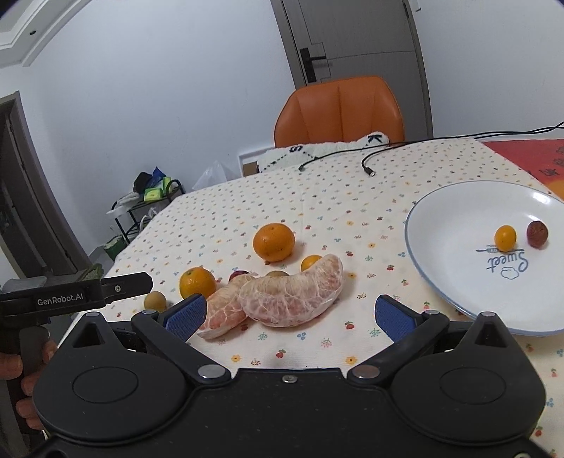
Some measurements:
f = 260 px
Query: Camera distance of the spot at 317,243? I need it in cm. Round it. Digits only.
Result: 29
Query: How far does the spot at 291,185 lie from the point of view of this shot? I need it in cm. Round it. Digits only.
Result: 46
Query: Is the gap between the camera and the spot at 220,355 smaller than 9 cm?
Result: No
